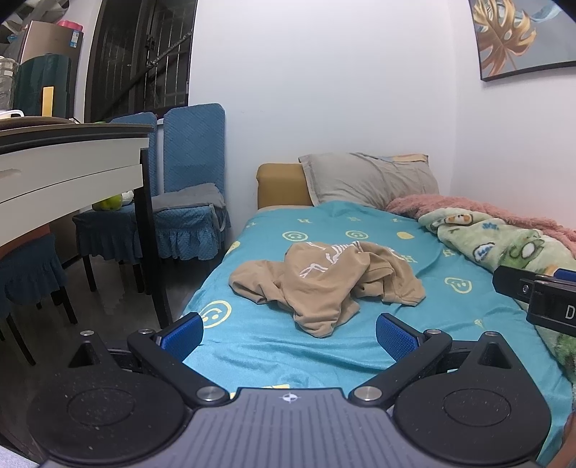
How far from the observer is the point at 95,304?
1110 millimetres

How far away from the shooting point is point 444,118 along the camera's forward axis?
116.4 cm

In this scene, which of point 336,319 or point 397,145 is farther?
point 397,145

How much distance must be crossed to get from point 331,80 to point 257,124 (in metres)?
0.45

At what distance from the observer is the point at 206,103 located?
1257 millimetres

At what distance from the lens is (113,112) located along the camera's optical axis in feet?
4.25

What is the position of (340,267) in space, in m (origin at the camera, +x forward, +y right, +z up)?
(0.482, 0.092, -0.027)

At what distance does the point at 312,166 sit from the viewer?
1.22 m

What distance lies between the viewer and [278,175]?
4.134 ft

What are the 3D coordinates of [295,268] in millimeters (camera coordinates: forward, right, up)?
(488, 10, -28)

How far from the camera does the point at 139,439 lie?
3.9 cm

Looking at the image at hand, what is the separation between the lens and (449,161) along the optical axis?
1.25 m

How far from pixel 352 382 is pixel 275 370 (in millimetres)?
106

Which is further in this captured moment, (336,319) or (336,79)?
(336,79)

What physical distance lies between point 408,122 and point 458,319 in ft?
3.80

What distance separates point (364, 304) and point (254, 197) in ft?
3.54
